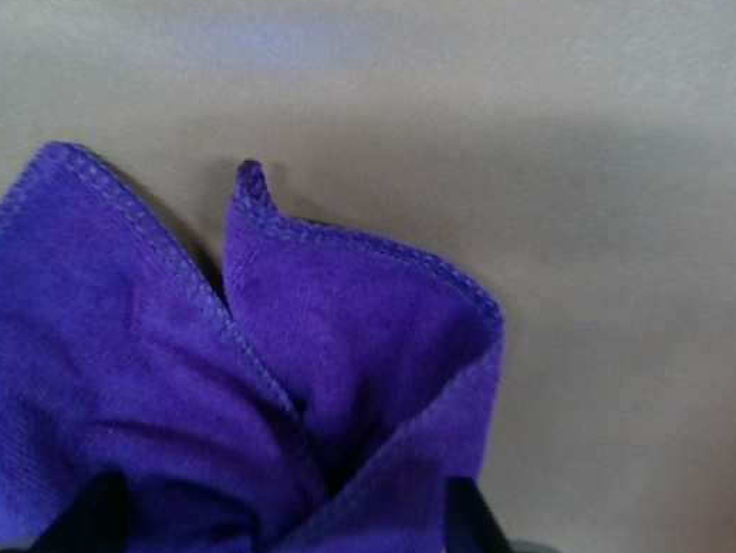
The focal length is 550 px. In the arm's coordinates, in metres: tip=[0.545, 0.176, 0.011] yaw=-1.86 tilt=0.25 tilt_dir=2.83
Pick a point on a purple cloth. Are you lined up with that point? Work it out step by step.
Purple cloth: at (287, 427)
Spot straight below the gripper: (291, 488)
Offset right in the picture ~ 0.001 m
Offset up in the picture ~ 0.026 m
Picture right, in the arm's axes = (cos(yaw), sin(yaw)) = (cos(-1.86), sin(-1.86)) = (-0.285, -0.958)
Picture up, in the arm's axes = (-sin(yaw), cos(yaw)) = (0.958, -0.285)
Move = offset right * picture right + offset up * picture up = 0.001 * (-0.285, -0.958) + 0.026 * (0.958, -0.285) = (0.025, -0.008) m
New position = tip + move = (0.545, 0.176) + (0.025, -0.008) = (0.570, 0.168) m
Length of the move = sqrt(0.025**2 + (-0.008)**2) = 0.026 m
Lined up (within 0.02 m)? 0.026 >= 0.02, so no
